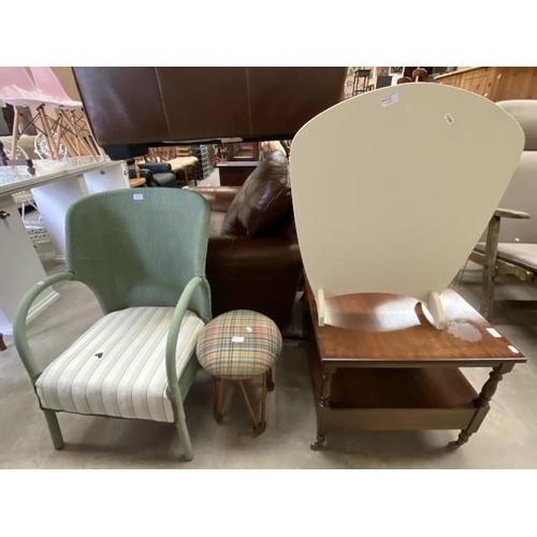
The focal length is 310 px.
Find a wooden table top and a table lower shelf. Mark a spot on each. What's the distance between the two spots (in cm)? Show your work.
Wooden table top: at (407, 332), depth ≈ 86.4 cm
Table lower shelf: at (395, 397), depth ≈ 91.6 cm
Offset across the image ≈ 20.3 cm
Depth offset = 91.6 − 86.4 = 5.2 cm
Straight-line distance = √(offset across the image² + depth offset²) = √(20.3² + 5.2²) = 21.0 cm
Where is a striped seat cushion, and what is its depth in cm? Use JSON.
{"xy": [119, 365], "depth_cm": 87.8}
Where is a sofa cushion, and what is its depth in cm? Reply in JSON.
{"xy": [261, 199], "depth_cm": 115.3}
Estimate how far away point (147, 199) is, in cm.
101.0
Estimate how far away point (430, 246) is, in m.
0.803
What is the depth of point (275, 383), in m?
1.212
